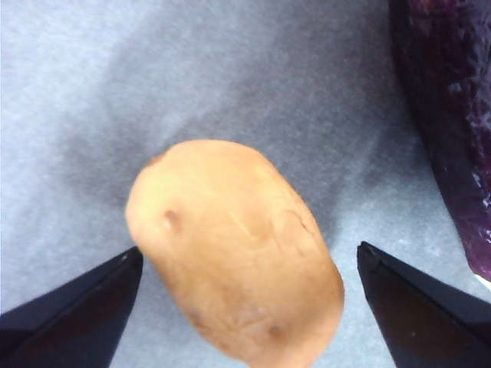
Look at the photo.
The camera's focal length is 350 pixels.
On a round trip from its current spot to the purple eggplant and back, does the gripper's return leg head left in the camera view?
Yes
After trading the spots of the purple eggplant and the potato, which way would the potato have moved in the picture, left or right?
Right
